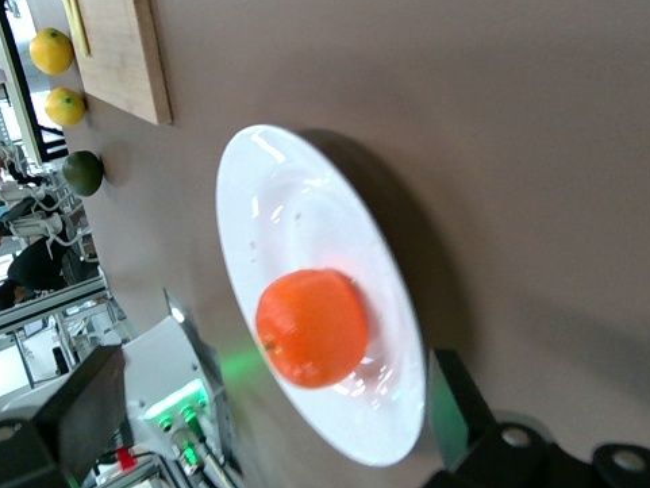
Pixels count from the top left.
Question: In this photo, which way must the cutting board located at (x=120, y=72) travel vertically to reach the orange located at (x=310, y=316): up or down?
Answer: down

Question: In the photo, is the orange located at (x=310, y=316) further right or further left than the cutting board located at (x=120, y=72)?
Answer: right

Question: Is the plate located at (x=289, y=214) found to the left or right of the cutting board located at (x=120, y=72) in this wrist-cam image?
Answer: right

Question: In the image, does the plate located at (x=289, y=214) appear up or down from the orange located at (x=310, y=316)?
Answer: up

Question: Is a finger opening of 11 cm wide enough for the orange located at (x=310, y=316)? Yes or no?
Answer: Yes.

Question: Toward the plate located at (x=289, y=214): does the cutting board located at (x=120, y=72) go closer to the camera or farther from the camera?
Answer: closer

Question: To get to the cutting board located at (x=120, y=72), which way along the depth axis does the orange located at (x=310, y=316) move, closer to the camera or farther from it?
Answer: farther

